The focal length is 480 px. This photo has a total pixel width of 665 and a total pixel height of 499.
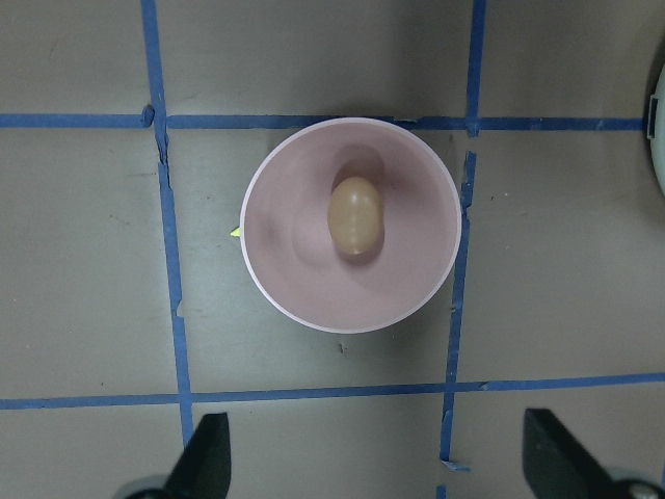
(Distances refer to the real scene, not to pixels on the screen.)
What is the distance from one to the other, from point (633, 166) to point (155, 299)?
0.414 meters

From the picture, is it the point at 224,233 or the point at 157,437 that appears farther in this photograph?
the point at 157,437

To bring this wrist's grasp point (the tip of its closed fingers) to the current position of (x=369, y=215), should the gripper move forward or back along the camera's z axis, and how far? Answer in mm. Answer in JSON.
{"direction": "forward", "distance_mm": 194}

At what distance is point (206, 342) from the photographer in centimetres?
41.6

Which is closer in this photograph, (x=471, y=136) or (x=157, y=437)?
(x=471, y=136)

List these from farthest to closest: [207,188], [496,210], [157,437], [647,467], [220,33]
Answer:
[647,467] > [157,437] > [496,210] > [207,188] > [220,33]

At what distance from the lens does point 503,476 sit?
0.486 m

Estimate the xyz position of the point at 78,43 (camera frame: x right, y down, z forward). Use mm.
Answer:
(-182, -148, 340)

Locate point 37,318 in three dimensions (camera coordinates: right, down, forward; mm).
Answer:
(-245, 56, 397)

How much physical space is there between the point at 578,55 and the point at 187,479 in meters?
0.398

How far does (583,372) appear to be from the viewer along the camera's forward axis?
0.457 m

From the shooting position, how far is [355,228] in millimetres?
354

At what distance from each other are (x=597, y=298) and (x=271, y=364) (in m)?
0.299

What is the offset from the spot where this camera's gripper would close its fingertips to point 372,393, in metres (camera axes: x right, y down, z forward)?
(0.022, 0.074, 0.285)

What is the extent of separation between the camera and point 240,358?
16.66 inches

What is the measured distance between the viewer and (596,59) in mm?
373

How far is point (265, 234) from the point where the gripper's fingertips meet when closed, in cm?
21.7

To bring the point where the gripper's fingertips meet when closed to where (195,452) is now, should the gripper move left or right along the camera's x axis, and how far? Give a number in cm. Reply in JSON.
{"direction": "left", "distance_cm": 4.8}

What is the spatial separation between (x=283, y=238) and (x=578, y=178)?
0.818 ft

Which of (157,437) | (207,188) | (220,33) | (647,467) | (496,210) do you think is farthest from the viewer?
(647,467)

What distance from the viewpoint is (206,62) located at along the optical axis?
0.351 metres

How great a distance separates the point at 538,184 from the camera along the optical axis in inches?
15.73

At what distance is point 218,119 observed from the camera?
1.193 ft

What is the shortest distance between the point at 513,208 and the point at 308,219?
173mm

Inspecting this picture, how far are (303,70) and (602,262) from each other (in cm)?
30.4

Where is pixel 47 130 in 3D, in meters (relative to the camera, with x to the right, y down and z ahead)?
(-0.213, -0.089, 0.355)

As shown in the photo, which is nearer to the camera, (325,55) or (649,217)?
(325,55)
